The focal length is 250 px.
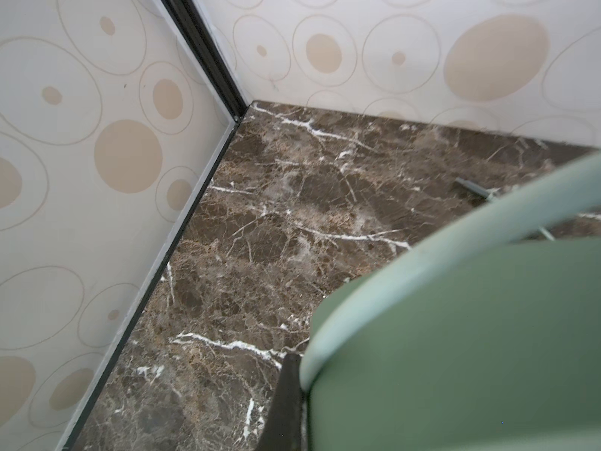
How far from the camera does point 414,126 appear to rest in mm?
409

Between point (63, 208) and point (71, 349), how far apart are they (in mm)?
206

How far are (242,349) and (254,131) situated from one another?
14.09 inches

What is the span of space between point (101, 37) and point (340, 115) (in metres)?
0.352

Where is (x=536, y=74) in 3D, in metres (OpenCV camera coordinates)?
(0.286, -0.171, 0.298)

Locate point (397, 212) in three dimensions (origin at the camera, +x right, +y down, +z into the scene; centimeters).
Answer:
(14.2, -1.7, 36.5)

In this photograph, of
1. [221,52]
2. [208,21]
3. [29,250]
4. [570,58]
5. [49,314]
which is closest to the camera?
[570,58]

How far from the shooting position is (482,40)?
0.952 feet

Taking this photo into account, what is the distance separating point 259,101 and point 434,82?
321mm

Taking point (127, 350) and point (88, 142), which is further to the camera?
point (127, 350)

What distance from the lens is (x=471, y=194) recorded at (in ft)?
1.145

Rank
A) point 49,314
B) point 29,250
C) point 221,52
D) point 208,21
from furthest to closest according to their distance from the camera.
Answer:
point 221,52
point 208,21
point 49,314
point 29,250

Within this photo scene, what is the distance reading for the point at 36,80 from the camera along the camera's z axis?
28.8 centimetres

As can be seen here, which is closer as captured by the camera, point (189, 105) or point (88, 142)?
point (88, 142)

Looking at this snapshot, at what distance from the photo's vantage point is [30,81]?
28.4 centimetres

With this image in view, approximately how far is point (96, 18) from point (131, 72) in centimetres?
6.1

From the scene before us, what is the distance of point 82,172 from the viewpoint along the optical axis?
0.348 meters

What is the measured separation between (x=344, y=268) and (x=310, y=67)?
0.308 meters

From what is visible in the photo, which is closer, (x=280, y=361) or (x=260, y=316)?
(x=280, y=361)

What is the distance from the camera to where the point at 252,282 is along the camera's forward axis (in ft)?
1.252

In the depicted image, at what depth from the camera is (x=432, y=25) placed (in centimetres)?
29.8

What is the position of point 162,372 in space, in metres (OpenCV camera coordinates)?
(-0.195, 0.196, 0.365)

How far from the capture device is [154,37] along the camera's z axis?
387 mm
